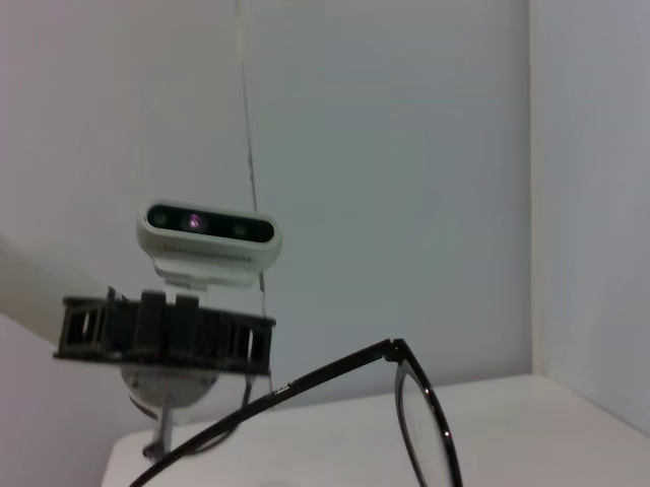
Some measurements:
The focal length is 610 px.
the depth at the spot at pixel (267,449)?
approx. 67.0 cm
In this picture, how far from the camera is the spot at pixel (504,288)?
approx. 83.2 cm
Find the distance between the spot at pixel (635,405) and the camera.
approx. 66.5 cm
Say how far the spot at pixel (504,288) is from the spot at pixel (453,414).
approx. 19.9 cm
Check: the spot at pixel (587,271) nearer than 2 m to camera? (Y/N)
Y
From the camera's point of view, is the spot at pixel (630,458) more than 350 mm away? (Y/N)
Y
